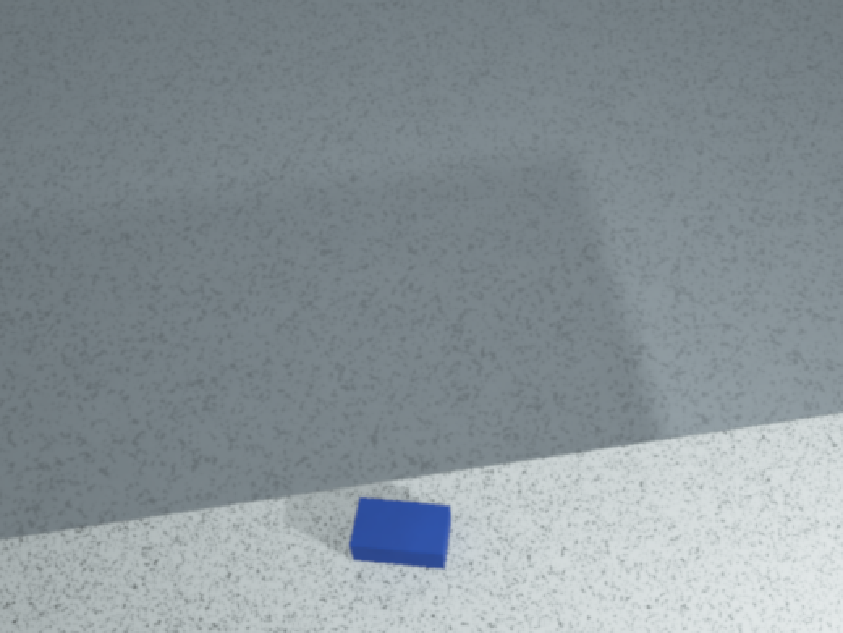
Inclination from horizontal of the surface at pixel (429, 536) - 0°
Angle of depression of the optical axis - 53°
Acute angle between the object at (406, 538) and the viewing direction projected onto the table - 76°
